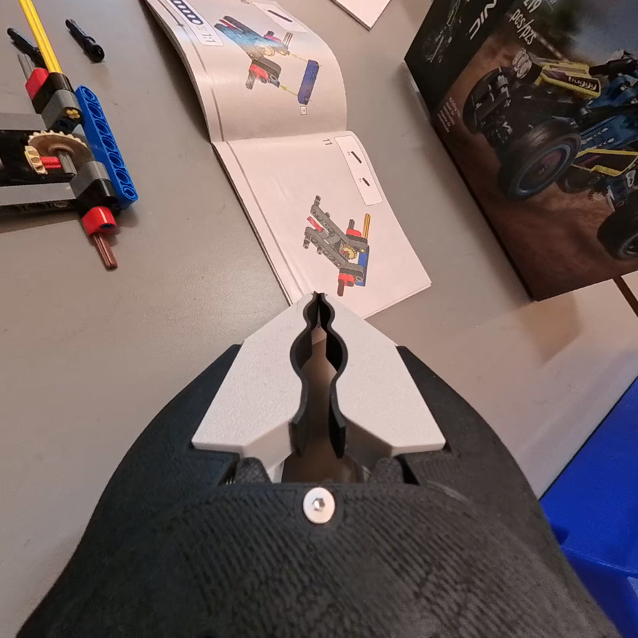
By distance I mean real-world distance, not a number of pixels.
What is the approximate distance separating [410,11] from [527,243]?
0.954ft

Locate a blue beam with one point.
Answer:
(107, 145)

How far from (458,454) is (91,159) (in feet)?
0.627

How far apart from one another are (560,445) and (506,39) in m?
0.287

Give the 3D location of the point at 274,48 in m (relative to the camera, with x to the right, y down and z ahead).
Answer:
(-0.028, -0.173, 0.170)

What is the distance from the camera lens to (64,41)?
0.148m

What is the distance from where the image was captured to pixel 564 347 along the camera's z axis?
0.739ft

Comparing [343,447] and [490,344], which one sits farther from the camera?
[490,344]

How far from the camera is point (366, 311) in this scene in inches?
6.61

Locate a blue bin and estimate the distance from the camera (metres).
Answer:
(604, 483), 0.161 metres

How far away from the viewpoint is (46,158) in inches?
4.63

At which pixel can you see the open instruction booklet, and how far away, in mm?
[310, 172], 179 mm

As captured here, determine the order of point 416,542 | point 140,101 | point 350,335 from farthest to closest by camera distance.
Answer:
point 140,101
point 350,335
point 416,542

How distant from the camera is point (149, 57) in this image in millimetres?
164

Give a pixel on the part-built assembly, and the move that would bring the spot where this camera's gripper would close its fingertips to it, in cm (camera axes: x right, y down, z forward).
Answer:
(58, 155), offset (-11.7, -5.9, -3.2)

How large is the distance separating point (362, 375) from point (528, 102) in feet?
0.770

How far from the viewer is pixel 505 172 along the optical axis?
20.9cm

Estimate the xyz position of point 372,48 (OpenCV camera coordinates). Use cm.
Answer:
(4.9, -25.0, 24.7)

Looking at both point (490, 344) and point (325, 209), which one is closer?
point (325, 209)

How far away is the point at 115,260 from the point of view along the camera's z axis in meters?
0.125

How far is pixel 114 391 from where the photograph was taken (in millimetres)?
114
